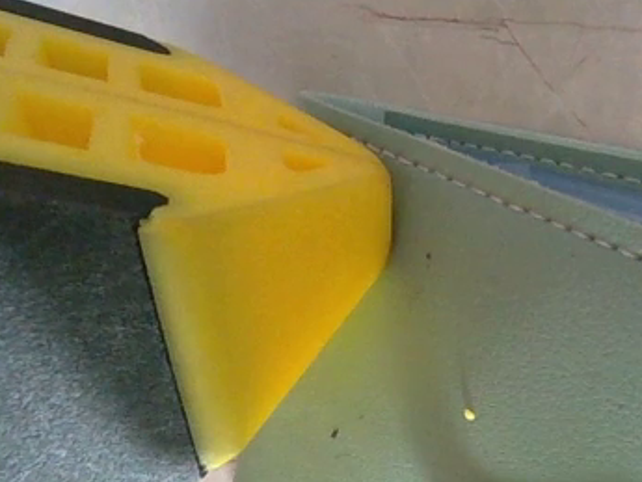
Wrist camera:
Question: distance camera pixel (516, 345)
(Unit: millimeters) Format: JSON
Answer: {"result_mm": 90}

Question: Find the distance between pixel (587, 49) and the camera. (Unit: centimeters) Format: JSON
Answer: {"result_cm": 9.7}

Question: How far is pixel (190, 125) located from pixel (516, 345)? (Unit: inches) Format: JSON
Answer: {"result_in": 1.8}

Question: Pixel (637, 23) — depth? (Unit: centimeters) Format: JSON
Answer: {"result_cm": 9.2}

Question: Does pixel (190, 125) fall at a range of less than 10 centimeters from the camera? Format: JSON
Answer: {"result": true}

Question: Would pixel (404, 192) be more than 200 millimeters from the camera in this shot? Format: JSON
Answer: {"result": false}

